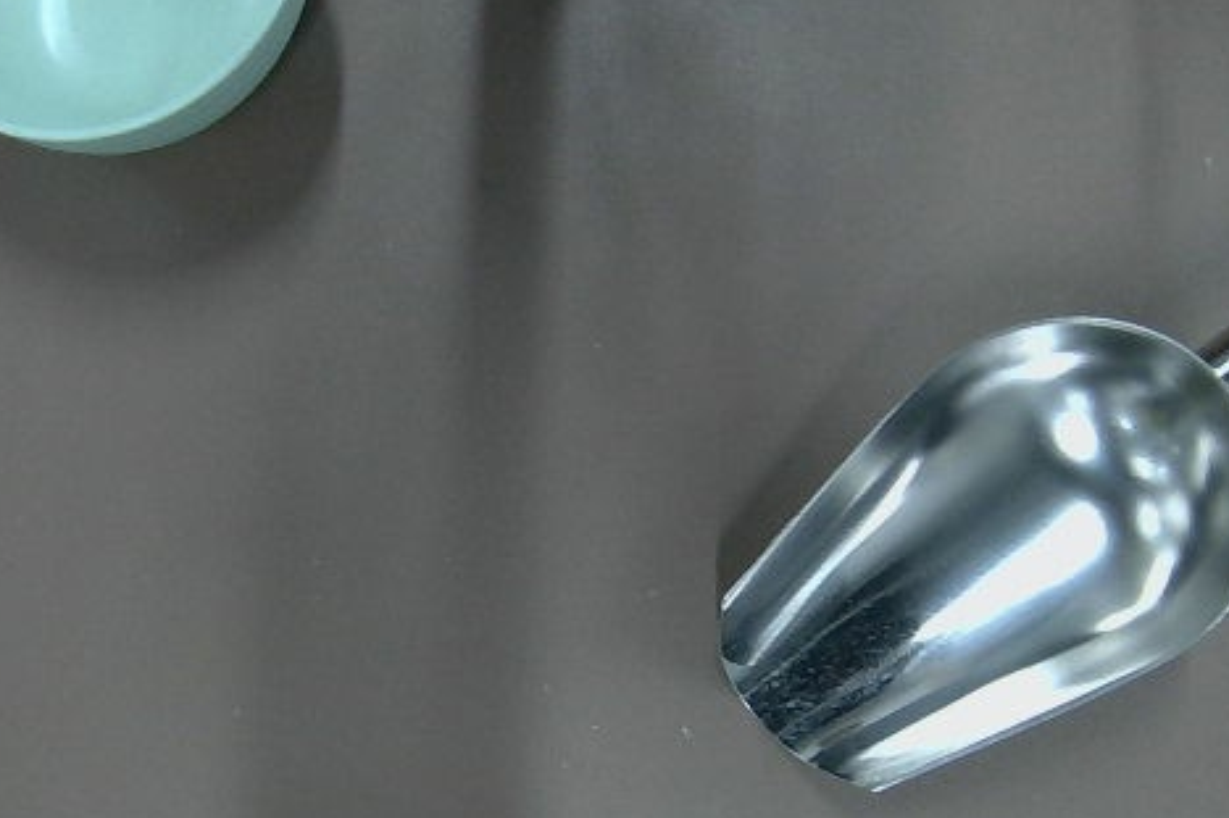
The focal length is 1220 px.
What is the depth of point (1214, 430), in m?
0.316
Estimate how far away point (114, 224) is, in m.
0.392
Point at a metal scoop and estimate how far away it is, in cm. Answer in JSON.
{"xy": [990, 553], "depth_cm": 33.5}
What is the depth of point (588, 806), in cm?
37.1
